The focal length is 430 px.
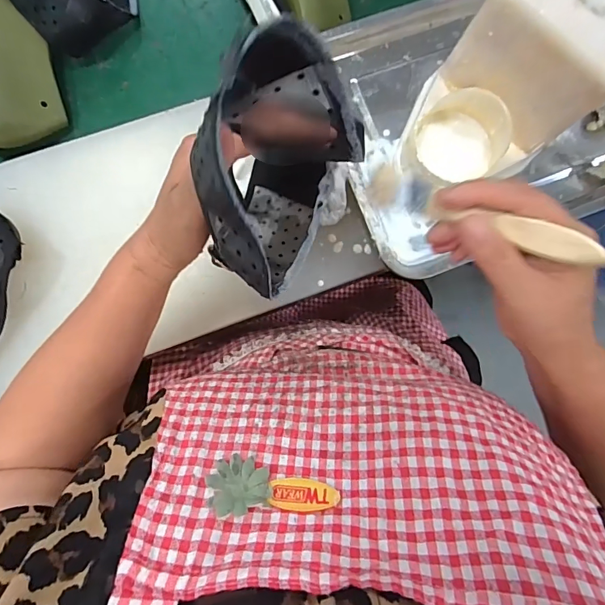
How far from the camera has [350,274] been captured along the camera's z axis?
460 mm

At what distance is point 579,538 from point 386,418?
0.359 feet

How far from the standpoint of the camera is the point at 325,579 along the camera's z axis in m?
0.202

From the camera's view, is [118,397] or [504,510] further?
[118,397]

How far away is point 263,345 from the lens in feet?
1.469

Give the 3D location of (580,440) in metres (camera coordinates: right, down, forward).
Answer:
(0.204, 0.101, 0.325)

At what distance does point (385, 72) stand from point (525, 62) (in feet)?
0.558

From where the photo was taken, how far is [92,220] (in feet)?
1.495

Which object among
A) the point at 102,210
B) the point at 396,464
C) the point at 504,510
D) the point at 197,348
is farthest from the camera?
the point at 197,348

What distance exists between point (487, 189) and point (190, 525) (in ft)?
0.807

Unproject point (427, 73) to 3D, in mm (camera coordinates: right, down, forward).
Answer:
(142, -265, 488)

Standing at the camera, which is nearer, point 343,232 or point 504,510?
point 504,510

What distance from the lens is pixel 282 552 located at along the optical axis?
216mm

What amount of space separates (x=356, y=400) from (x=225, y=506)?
0.354ft

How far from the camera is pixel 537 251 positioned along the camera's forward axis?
245 millimetres

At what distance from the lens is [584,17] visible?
32.7cm

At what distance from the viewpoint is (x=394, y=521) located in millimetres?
233

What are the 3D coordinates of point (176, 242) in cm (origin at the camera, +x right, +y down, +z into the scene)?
(-8.2, -3.9, 27.0)

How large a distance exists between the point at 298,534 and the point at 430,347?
0.438m

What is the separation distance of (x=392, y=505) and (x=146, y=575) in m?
0.129

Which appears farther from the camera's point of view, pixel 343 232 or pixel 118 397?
pixel 343 232

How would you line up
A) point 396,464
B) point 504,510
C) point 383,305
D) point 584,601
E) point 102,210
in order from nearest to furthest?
point 584,601 → point 504,510 → point 396,464 → point 102,210 → point 383,305

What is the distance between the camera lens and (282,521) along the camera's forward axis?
23.3cm
